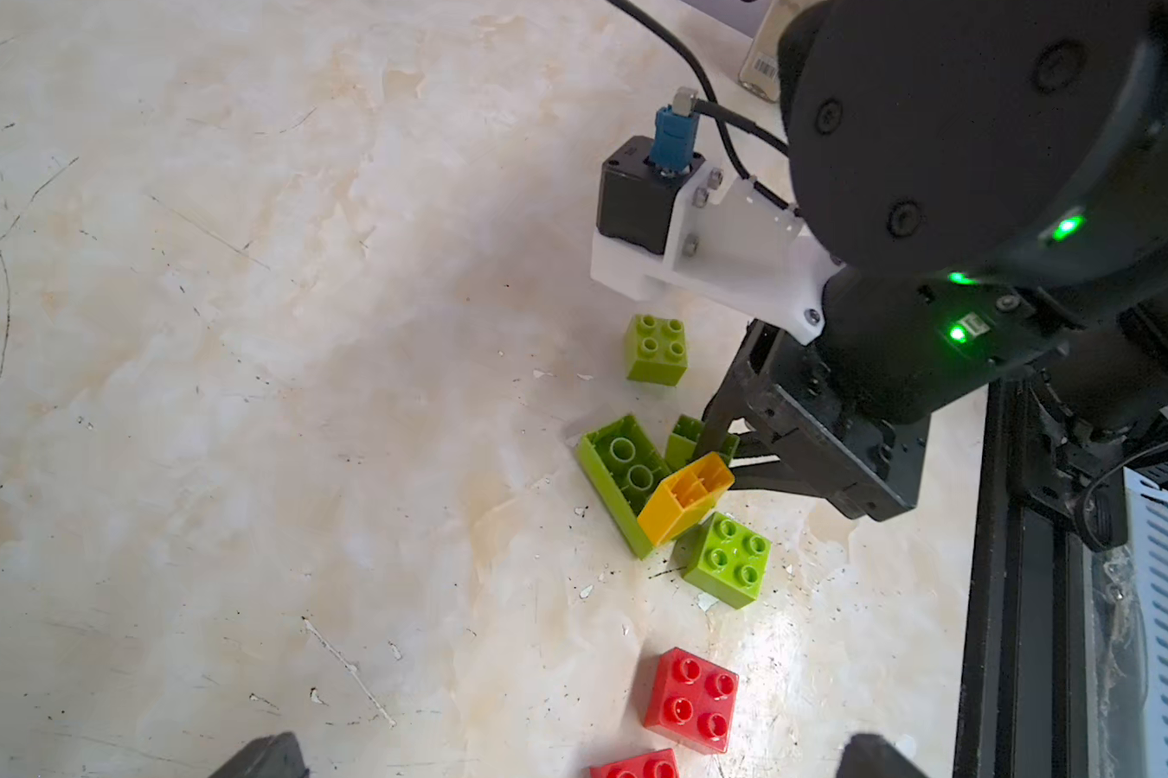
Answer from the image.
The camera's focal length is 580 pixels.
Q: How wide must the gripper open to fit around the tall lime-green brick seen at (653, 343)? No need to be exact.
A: ~4 cm
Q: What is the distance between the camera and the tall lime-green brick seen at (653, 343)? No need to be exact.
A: ~33 cm
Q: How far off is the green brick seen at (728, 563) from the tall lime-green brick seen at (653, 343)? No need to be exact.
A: ~12 cm
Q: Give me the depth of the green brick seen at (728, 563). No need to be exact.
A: ~28 cm
